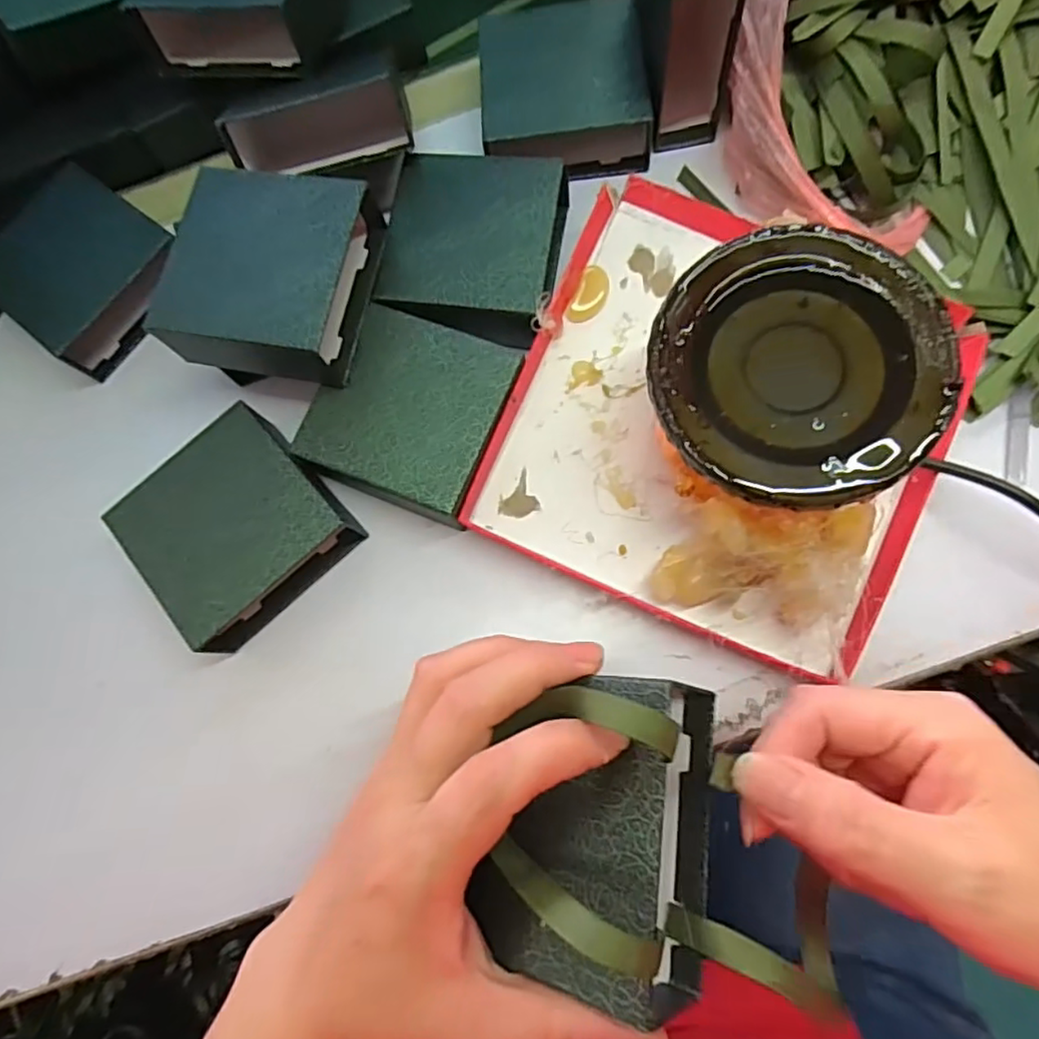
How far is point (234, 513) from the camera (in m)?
0.310
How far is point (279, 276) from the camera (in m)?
0.296
